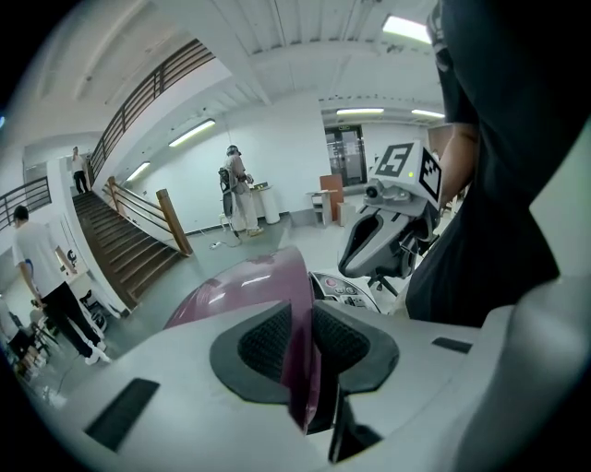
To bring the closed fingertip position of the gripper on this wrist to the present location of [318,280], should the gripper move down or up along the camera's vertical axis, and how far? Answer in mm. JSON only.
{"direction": "down", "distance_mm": 28}

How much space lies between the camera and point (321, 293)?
0.201 meters

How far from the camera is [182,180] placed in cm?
281.1

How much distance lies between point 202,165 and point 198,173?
0.801ft

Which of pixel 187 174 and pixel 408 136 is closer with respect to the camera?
pixel 187 174

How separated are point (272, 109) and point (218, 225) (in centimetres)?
299.1

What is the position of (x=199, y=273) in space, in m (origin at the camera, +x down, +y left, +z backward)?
(0.540, 1.371, -1.637)

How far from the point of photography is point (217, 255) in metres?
2.007

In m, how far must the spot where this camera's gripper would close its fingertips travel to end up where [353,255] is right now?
0.092

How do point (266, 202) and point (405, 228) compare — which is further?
point (266, 202)

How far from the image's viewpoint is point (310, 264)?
181.6 centimetres

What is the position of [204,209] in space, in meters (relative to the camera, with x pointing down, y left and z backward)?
(-0.631, 2.418, -3.147)

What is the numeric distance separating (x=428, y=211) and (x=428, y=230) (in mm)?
29

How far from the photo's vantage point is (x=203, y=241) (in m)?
2.696

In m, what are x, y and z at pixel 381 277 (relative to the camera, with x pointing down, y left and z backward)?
(0.360, -0.694, -1.038)

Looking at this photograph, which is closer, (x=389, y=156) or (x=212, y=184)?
(x=389, y=156)

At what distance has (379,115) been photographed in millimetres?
3251

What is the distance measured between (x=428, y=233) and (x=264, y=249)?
1.931 meters

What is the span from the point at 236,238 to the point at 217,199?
131.9 cm

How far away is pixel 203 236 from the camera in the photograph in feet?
9.913

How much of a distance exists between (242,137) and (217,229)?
228.6cm

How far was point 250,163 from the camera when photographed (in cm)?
269.2

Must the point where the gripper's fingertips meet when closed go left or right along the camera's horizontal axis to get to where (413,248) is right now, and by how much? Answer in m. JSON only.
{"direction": "right", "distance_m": 0.174}

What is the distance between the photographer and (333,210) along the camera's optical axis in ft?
9.413

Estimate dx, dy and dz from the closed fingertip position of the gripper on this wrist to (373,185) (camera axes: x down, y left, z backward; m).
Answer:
(-0.122, -0.098, -0.068)

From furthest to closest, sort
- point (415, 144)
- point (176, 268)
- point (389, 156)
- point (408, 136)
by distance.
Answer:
point (408, 136) → point (176, 268) → point (389, 156) → point (415, 144)

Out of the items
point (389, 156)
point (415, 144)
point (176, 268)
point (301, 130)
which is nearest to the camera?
point (415, 144)
